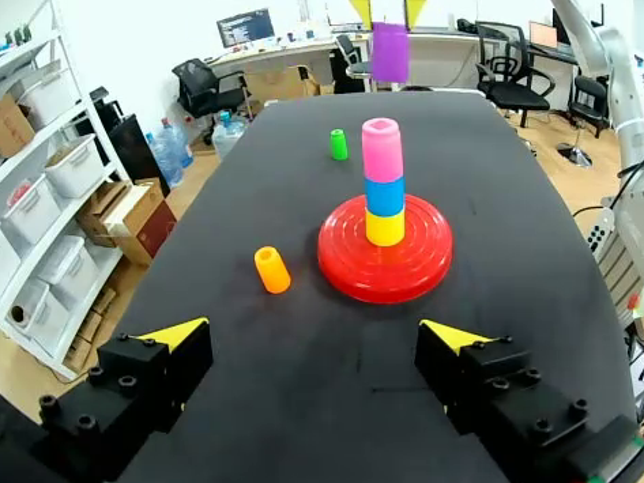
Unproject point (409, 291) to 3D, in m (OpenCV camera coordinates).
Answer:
(0.094, 0.056, 0.298)

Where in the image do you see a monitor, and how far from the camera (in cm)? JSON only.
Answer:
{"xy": [252, 25], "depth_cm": 223.5}

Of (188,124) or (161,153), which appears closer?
(161,153)

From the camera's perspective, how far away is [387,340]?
11.05 inches

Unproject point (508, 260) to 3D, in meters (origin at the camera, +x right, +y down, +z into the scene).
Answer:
(0.238, 0.028, 0.312)

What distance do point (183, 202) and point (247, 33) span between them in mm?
1879

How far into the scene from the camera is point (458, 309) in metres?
0.286

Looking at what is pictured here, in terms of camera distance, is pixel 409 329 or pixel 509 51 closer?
pixel 409 329

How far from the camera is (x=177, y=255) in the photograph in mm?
443

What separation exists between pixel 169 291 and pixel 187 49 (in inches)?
119.94

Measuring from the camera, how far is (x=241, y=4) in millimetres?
2438

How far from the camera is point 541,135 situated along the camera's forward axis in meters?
1.890

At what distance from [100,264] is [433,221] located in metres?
1.812

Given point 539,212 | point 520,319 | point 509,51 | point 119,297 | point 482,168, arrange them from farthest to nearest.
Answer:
point 509,51, point 119,297, point 482,168, point 539,212, point 520,319

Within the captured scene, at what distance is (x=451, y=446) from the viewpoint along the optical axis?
18.5 cm

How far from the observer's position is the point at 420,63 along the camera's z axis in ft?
7.340

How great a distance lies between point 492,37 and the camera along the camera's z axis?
159.4 centimetres

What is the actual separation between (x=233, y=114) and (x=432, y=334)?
253.5 centimetres
